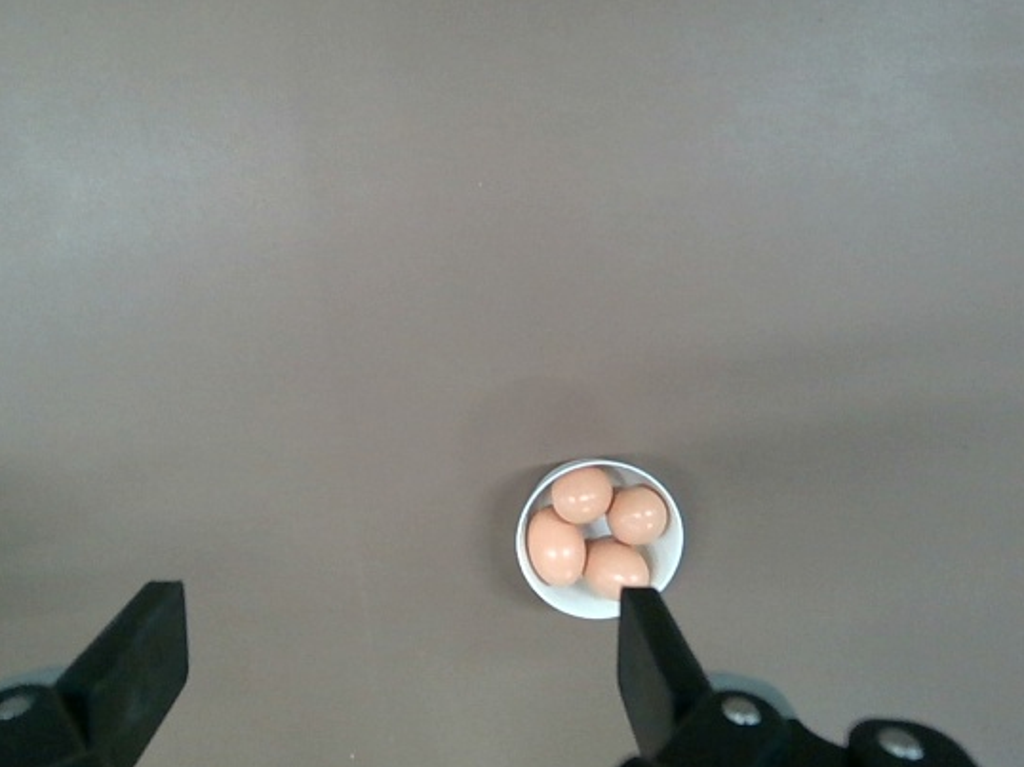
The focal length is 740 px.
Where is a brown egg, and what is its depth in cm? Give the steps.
Position in the image: (581, 493)
Endpoints: (554, 507), (612, 483)
Size in the image = sqrt((612 - 554)**2 + (507 - 483)**2) = 63 px
True size ~ 4.5 cm
Distance from the camera = focal length * true size / size in the image = 740 * 4.5 / 63 = 52.9 cm
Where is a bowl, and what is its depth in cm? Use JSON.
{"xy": [577, 598], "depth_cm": 53.2}
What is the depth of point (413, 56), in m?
0.519
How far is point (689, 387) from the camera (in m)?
0.549
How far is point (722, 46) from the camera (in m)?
0.516
